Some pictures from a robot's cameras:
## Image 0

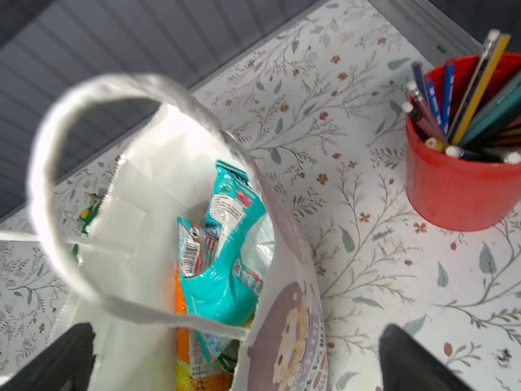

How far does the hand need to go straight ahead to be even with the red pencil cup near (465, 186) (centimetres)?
about 15.1 centimetres
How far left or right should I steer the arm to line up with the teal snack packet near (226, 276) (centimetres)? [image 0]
left: 0.6 centimetres
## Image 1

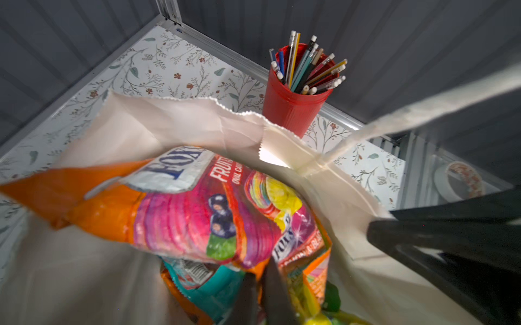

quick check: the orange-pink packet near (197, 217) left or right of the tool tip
left
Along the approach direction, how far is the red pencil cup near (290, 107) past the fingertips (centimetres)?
about 23.5 centimetres
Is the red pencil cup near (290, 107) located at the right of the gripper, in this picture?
yes
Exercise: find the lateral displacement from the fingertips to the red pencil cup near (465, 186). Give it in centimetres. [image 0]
right: 19.7 centimetres
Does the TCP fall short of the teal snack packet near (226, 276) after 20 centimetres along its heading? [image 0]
no
